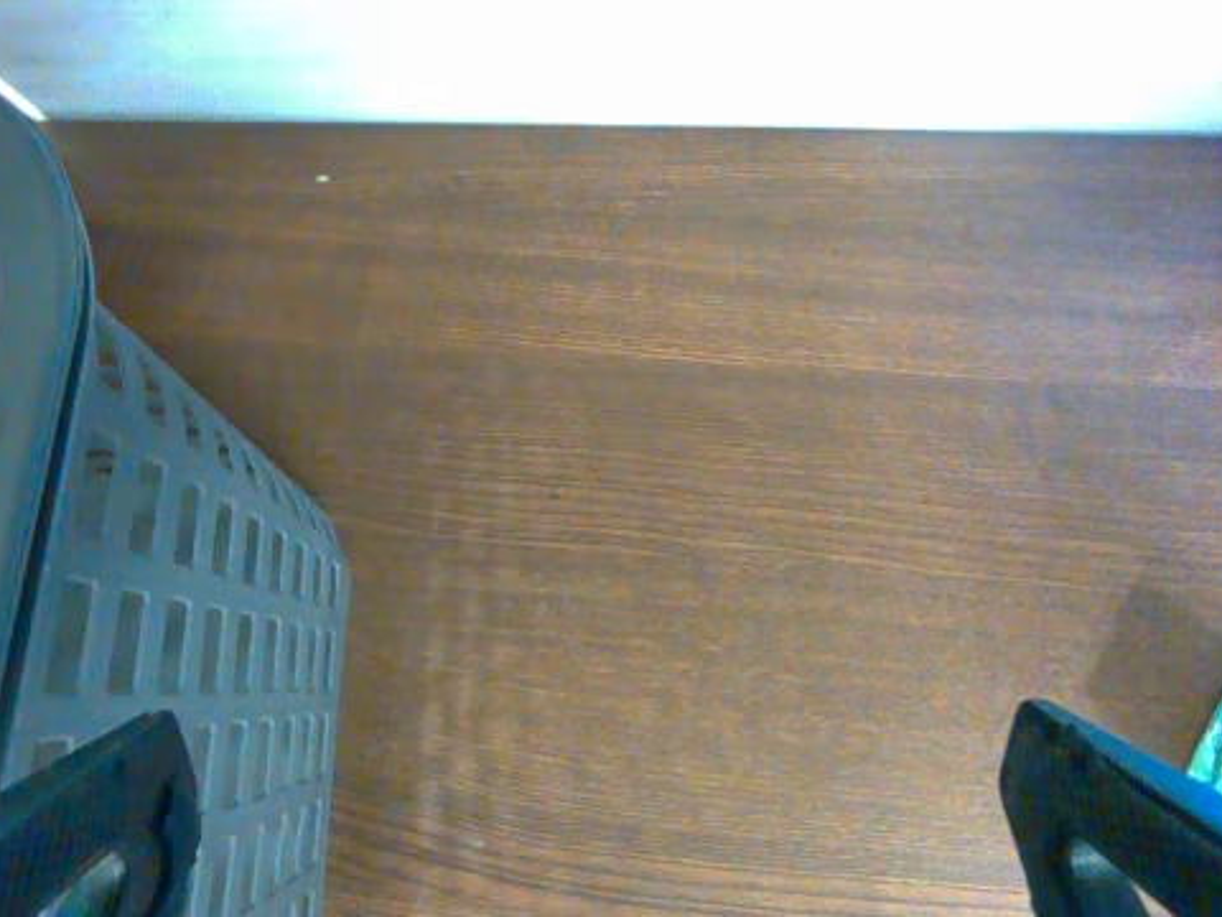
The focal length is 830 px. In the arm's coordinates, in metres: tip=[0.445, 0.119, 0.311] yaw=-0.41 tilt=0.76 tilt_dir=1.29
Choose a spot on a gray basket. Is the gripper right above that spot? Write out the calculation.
Gray basket: pixel (16, 510)
Where the gripper would land: (677, 727)
Gap right in the picture ≈ -0.122 m
Gap up in the picture ≈ 0.042 m
Picture right, in the arm's axes = (cos(yaw), sin(yaw)) = (cos(-0.41), sin(-0.41)) = (0.917, -0.399)
Picture up, in the arm's axes = (-sin(yaw), cos(yaw)) = (0.399, 0.917)
Move = gap right × picture right + gap up × picture up = -0.122 × (0.917, -0.399) + 0.042 × (0.399, 0.917) = (-0.095, 0.087) m
Goal = tip + move = (0.445, 0.119) + (-0.095, 0.087) = (0.350, 0.206) m
Length of the move = √((-0.095)² + 0.087²) = 0.129 m
Lined up (within 0.02 m)? 0.129 ≥ 0.02, so no
